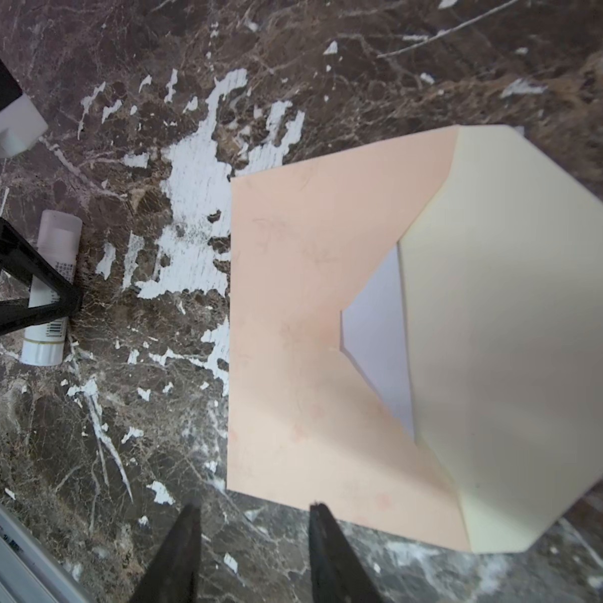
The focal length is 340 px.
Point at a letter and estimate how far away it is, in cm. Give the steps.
Location: (374, 324)
Edge pixels: (341, 346), (406, 340)
Size in pixels = √((406 − 341)² + (346 − 340)²) = 65 px
True size ≈ 2.8 cm
Distance from the camera = focal length × true size ÷ size in pixels = 340 × 2.8 ÷ 65 = 14.6 cm
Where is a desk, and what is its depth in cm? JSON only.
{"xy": [347, 53], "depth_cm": 16.8}
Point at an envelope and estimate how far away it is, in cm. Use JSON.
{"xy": [304, 324], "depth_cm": 16.8}
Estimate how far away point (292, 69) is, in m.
0.181
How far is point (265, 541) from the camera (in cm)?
17.2
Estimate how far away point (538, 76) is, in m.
0.133
